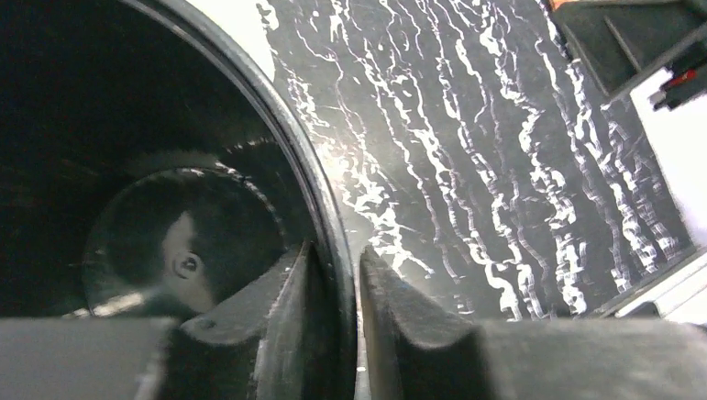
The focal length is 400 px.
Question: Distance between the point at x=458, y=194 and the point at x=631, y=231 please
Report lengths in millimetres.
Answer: Around 307 mm, point to point.

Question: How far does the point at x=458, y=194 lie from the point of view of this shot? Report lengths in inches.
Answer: Depth: 20 in.

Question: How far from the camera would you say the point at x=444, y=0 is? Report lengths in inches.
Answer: I'd say 22 in.

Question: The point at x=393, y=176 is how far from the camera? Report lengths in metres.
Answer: Around 0.49 m.

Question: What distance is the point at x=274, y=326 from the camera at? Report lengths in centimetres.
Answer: Looks like 7 cm.

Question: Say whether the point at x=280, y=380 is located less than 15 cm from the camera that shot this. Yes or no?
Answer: Yes.

